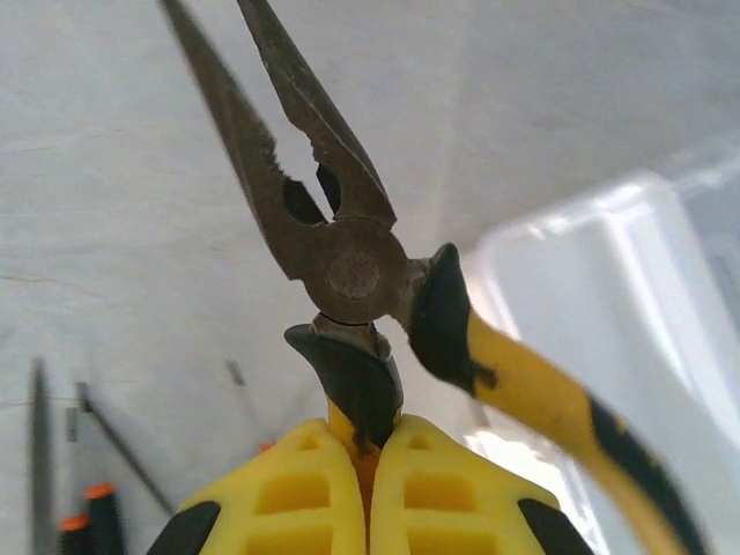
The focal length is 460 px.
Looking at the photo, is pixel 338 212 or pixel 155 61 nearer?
pixel 338 212

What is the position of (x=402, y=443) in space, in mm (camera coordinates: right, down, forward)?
(7, 29, 80)

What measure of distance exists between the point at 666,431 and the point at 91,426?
385mm

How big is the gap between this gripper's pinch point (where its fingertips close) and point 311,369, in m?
0.175

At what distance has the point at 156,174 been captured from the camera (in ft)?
0.828

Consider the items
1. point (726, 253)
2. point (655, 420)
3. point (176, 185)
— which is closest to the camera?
point (176, 185)

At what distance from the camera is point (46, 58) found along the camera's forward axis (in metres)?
0.243

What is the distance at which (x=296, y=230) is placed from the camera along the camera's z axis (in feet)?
0.247

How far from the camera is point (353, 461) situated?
77 mm

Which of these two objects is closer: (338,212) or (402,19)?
(338,212)

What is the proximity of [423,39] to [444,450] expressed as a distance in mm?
318

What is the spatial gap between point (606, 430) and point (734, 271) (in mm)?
423

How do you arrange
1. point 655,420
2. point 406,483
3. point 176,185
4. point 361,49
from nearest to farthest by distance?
point 406,483
point 176,185
point 361,49
point 655,420

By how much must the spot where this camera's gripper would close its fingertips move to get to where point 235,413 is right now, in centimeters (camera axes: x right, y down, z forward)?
(-7.1, 3.8, 15.5)

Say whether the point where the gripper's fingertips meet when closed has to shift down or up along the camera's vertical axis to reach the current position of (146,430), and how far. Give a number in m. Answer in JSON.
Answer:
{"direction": "down", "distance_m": 0.043}

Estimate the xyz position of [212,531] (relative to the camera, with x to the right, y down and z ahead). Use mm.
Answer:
(-19, 31, 56)

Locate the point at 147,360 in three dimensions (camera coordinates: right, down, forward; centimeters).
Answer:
(-11.4, 4.3, 23.8)

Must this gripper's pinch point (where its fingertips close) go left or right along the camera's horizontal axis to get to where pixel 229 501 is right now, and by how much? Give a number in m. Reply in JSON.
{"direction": "left", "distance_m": 0.019}

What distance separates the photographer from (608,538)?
0.306m

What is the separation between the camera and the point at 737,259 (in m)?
0.393

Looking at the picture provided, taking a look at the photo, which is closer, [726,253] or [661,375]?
[661,375]

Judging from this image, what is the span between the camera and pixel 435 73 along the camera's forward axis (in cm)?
32.2

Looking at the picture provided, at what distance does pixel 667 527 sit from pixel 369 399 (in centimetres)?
5.4

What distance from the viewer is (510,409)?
7.8cm

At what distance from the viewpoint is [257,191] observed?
7.4 cm
